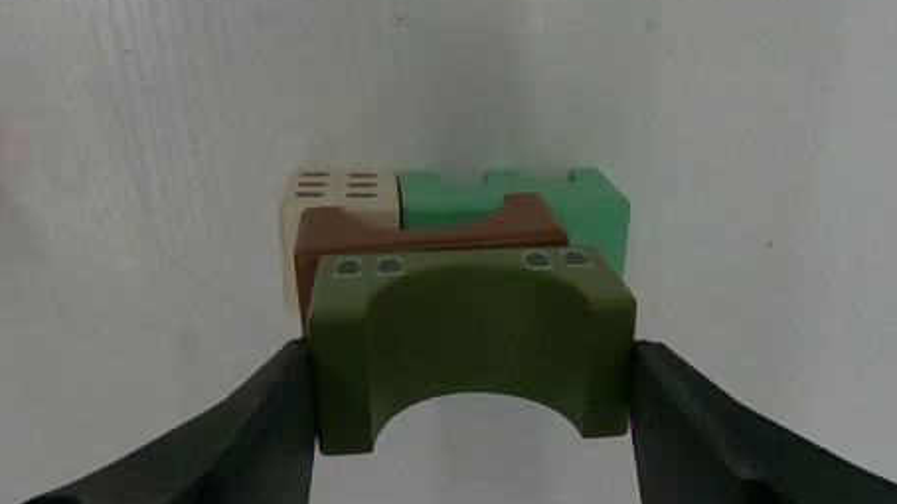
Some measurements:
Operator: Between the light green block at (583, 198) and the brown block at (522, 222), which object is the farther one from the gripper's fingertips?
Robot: light green block
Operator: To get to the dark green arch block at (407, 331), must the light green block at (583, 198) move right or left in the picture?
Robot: left
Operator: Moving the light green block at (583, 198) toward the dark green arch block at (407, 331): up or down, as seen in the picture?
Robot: down
